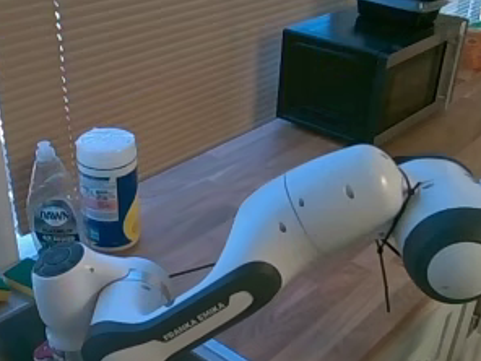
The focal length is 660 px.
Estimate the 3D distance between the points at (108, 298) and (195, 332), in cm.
12.8
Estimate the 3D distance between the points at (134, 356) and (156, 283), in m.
0.115
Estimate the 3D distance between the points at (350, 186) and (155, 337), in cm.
27.4
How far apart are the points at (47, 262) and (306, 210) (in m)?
0.333
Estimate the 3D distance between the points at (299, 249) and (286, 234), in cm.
2.3
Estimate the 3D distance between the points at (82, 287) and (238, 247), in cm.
21.6
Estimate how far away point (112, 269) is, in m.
0.838
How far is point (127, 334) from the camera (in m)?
0.754
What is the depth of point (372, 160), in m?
0.699
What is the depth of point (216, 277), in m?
0.733
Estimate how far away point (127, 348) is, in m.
0.755
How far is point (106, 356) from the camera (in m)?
0.760
